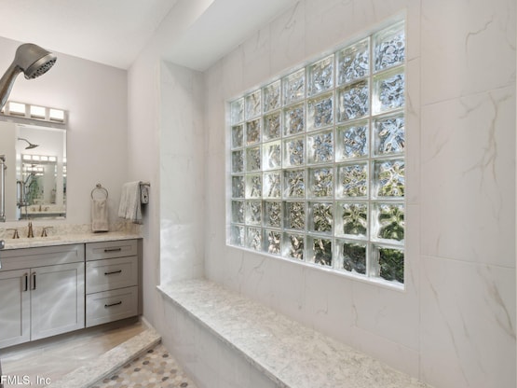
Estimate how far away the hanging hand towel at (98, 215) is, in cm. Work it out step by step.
Endpoints: (99, 198), (99, 232)
Physical span ≈ 34.7 cm
Span in pixels = 232 − 198 = 34 px
Focal length ≈ 280 px
Depth = focal length × physical span ÷ span in pixels = 280 × 34.7 ÷ 34 = 285.8 cm
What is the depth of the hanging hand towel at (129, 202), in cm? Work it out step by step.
Endpoints: (131, 181), (131, 222)
Physical span ≈ 37.0 cm
Span in pixels = 222 − 181 = 41 px
Depth = focal length × physical span ÷ span in pixels = 280 × 37.0 ÷ 41 = 252.7 cm
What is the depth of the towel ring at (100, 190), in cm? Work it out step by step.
Endpoints: (90, 192), (108, 192)
Physical span ≈ 18.8 cm
Span in pixels = 108 − 90 = 18 px
Depth = focal length × physical span ÷ span in pixels = 280 × 18.8 ÷ 18 = 292.4 cm
